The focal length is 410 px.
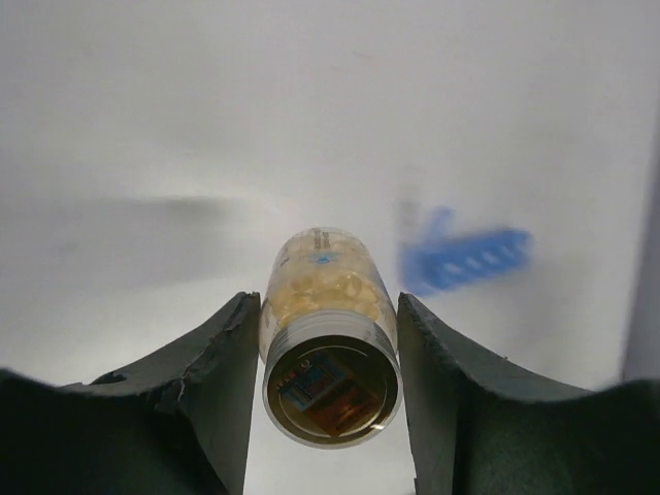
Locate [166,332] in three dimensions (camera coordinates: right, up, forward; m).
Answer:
(-0.103, -0.051, 0.254)

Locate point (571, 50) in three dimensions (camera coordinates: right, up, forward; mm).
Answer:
(293, 244, 484)

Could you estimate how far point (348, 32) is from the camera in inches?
11.76

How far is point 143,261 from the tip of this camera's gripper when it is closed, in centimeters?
14.4

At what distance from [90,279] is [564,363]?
2.089ft

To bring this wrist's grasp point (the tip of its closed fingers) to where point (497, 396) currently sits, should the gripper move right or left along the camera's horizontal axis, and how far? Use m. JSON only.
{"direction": "right", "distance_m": 0.022}

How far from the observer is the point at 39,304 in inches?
8.39

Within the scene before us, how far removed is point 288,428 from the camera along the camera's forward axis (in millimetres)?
116

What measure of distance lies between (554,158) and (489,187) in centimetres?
13.9

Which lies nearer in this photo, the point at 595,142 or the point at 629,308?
the point at 595,142

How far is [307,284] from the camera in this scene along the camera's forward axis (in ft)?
0.429

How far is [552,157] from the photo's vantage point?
49.5 cm

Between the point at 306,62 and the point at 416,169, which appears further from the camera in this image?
the point at 416,169

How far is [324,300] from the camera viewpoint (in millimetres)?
124

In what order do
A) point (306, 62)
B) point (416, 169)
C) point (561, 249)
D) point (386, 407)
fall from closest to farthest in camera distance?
point (386, 407), point (306, 62), point (416, 169), point (561, 249)

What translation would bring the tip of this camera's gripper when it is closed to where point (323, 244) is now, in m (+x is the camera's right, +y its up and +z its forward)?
(-0.003, 0.021, 0.009)

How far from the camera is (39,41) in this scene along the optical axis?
7.76 inches

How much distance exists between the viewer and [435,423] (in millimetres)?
84

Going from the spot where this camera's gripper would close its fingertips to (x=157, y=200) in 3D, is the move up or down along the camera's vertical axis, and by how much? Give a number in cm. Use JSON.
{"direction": "up", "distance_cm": 4.8}

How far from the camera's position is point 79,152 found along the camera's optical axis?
21.3cm

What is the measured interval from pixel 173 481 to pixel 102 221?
195mm

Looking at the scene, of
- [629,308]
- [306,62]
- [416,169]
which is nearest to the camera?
[306,62]

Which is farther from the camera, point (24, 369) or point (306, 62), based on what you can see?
point (306, 62)

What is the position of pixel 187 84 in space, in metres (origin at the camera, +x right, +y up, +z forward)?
(-0.085, 0.100, 0.239)

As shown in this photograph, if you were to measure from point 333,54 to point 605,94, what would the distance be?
464 mm

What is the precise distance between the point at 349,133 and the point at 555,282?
39.9 cm
